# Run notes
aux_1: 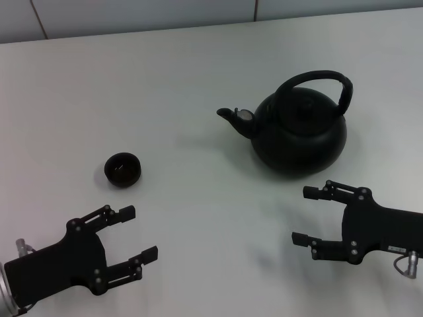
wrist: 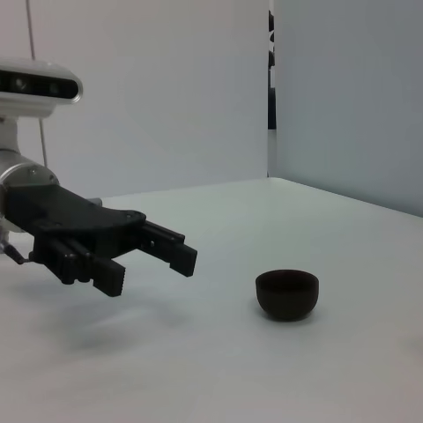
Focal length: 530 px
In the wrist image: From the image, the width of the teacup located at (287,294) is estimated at 4.9 cm.
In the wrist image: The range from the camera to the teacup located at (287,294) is 40.9 cm.
